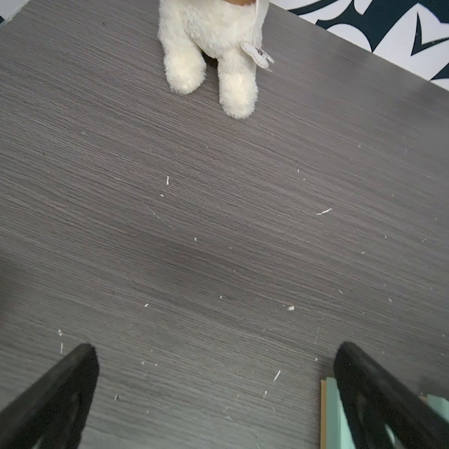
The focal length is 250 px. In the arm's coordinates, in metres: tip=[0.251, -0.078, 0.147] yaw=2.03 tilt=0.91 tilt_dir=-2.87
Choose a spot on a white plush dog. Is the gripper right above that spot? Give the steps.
White plush dog: at (216, 27)
Spot straight below the gripper: (175, 346)
Offset right in the picture ≈ 0.016 m
Offset up in the picture ≈ 0.270 m
Picture right, in the arm's axes = (cos(yaw), sin(yaw)) = (cos(2.03), sin(2.03)) = (-0.443, 0.896)
Picture up, in the arm's axes = (-sin(yaw), cos(yaw)) = (-0.896, -0.443)
Move = offset right * picture right + offset up * picture up = 0.016 * (-0.443, 0.896) + 0.270 * (-0.896, -0.443) = (-0.249, -0.105) m
Target = tip + move = (0.251, -0.078) + (-0.249, -0.105) = (0.002, -0.183) m
Distance to move = sqrt((-0.249)^2 + (-0.105)^2) = 0.270 m
Lined up (within 0.02 m)? 0.270 >= 0.02, so no
